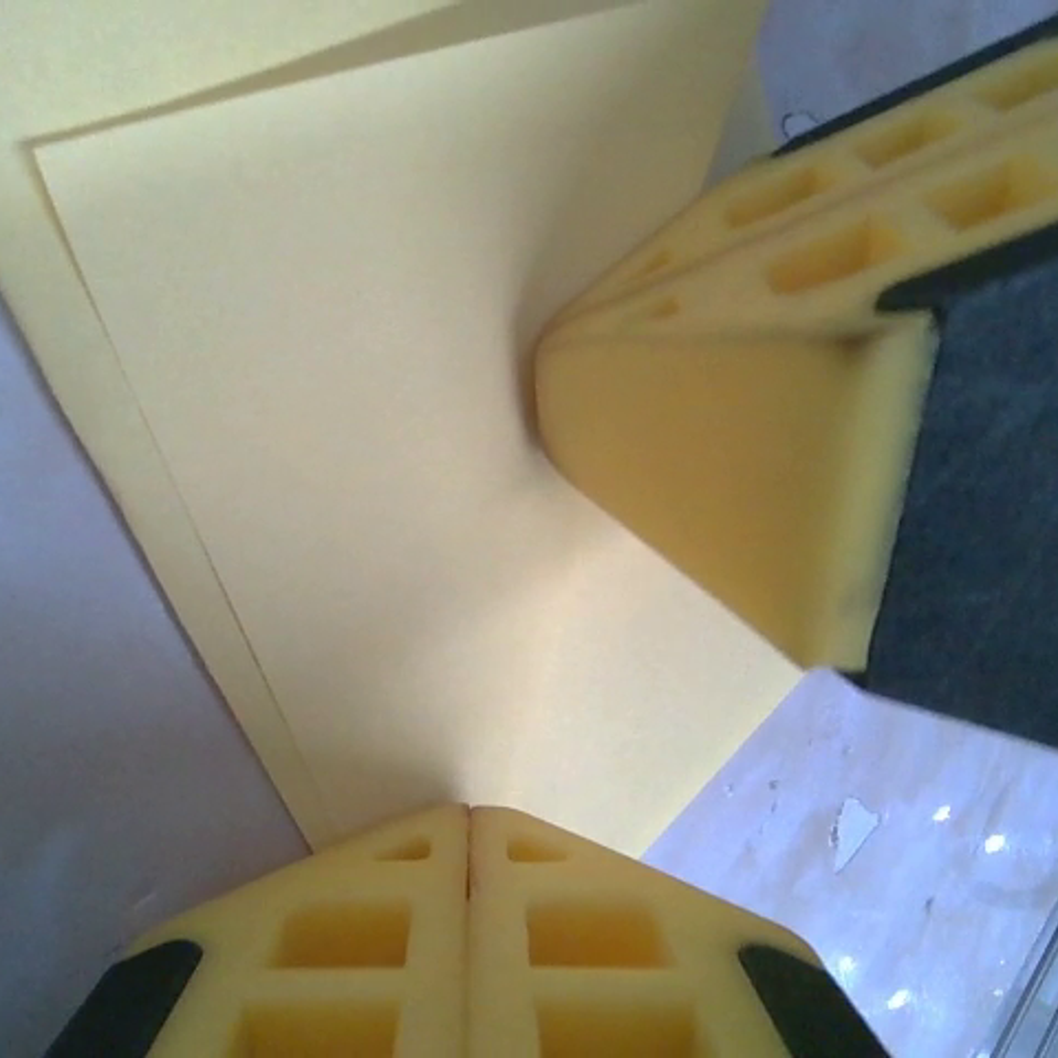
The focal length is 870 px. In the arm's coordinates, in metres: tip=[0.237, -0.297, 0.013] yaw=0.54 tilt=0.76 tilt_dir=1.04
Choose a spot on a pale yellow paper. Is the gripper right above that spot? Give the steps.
Pale yellow paper: pixel (329, 263)
Going straight down, the gripper lands at: (451, 844)
Offset right in the image ~ -0.016 m
Offset up in the image ~ 0.060 m
Image right, in the arm's axes = (cos(yaw), sin(yaw)) = (cos(0.54), sin(0.54)) = (0.858, 0.514)
Image up, in the arm's axes = (-sin(yaw), cos(yaw)) = (-0.514, 0.858)
Move = offset right * image right + offset up * image up = -0.016 * (0.858, 0.514) + 0.060 * (-0.514, 0.858) = (-0.045, 0.043) m
Target = tip + move = (0.237, -0.297) + (-0.045, 0.043) = (0.192, -0.254) m
Length of the move = sqrt((-0.045)**2 + 0.043**2) = 0.062 m
Lined up (within 0.02 m)? 0.062 >= 0.02, so no
